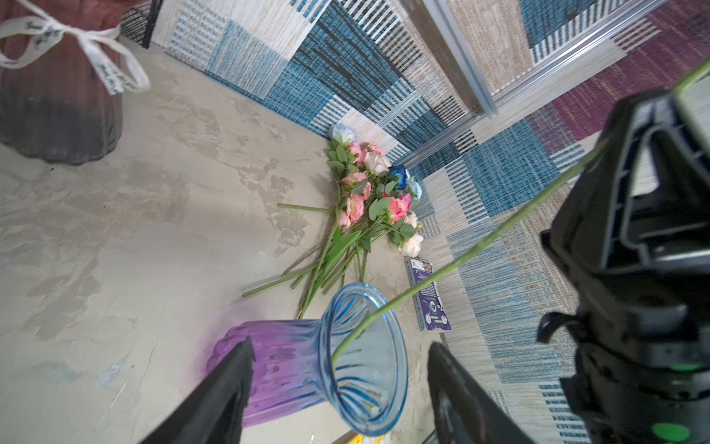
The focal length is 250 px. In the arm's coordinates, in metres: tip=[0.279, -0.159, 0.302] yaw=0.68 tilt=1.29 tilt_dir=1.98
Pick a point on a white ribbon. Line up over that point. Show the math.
White ribbon: at (55, 31)
Going straight down, the gripper lands at: (139, 415)
Gap right in the picture ~ -0.183 m
Gap up in the picture ~ 0.193 m
Picture right, in the arm's axes = (cos(yaw), sin(yaw)) = (cos(0.68), sin(0.68)) = (0.778, 0.629)
Picture up, in the arm's axes = (-sin(yaw), cos(yaw)) = (-0.629, 0.778)
Move = gap right * picture right + gap up * picture up = -0.183 * (0.778, 0.629) + 0.193 * (-0.629, 0.778) = (-0.264, 0.035) m
Goal = tip + move = (0.279, -0.159) + (-0.264, 0.035) = (0.015, -0.124) m
Distance to move = sqrt((-0.264)**2 + 0.035**2) = 0.266 m
Already lined up (within 0.02 m)? 0.266 >= 0.02, so no
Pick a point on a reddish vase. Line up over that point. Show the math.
Reddish vase: at (60, 113)
Going straight down, the gripper lands at: (139, 415)
Gap right in the picture ~ -0.179 m
Gap up in the picture ~ 0.201 m
Picture right, in the arm's axes = (cos(yaw), sin(yaw)) = (cos(0.68), sin(0.68)) = (0.778, 0.629)
Picture up, in the arm's axes = (-sin(yaw), cos(yaw)) = (-0.629, 0.778)
Move = gap right * picture right + gap up * picture up = -0.179 * (0.778, 0.629) + 0.201 * (-0.629, 0.778) = (-0.266, 0.044) m
Goal = tip + move = (0.279, -0.159) + (-0.266, 0.044) = (0.013, -0.115) m
Distance to move = sqrt((-0.266)**2 + 0.044**2) = 0.270 m
Already lined up (within 0.02 m)? 0.270 >= 0.02, so no
